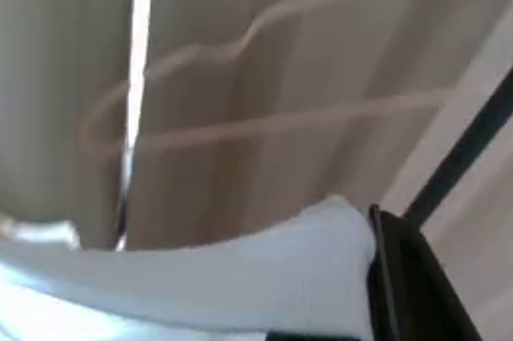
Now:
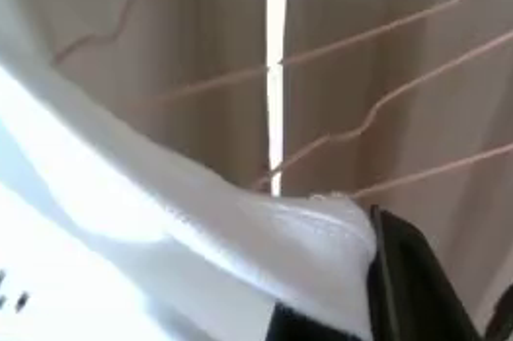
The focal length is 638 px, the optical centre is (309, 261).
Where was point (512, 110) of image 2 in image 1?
[394, 62]
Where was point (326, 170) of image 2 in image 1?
[192, 99]
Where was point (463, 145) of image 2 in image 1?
[341, 93]
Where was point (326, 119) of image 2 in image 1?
[202, 44]
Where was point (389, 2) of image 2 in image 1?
out of view
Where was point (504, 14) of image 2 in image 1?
out of view
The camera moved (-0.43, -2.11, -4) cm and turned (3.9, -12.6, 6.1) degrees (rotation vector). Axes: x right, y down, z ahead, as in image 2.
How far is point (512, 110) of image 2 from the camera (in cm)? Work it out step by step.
Match in image 1: (394, 62)
Lens distortion: small
Corrected for the turn = (394, 62) rotated by (-3.9, 12.6, -6.1) degrees = (519, 84)
Shift in y = 84 − 110 = -26 px
Pixels from centre = 84 − 261 = -177 px
Depth = (focal length × move down − pixels from centre × move ahead) / shift = (638 × (-2.11) − (-177) × (-4)) / (-26) = (-1346.18 − 708) / (-26) = -2054.18 / (-26) = 79.0 cm
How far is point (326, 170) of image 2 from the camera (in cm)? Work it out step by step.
Match in image 1: (192, 99)
Lens distortion: small
Corrected for the turn = (192, 99) rotated by (-3.9, 12.6, -6.1) degrees = (320, 153)
Shift in y = 153 − 170 = -17 px
Pixels from centre = 153 − 261 = -108 px
Depth = (focal length × move down − pixels from centre × move ahead) / shift = (638 × (-2.11) − (-108) × (-4)) / (-17) = (-1346.18 − 432) / (-17) = -1778.18 / (-17) = 104.6 cm
